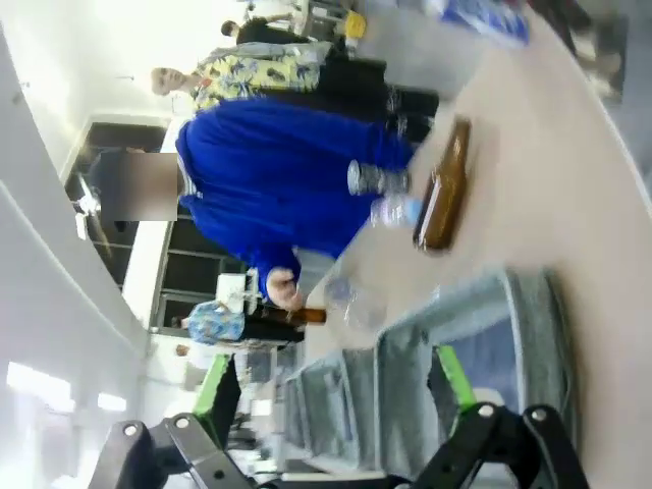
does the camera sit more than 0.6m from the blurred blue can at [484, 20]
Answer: No.
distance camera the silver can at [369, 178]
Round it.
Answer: 0.6m.
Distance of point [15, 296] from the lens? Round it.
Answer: 1.8m.
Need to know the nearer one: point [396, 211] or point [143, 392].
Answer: Point [396, 211].
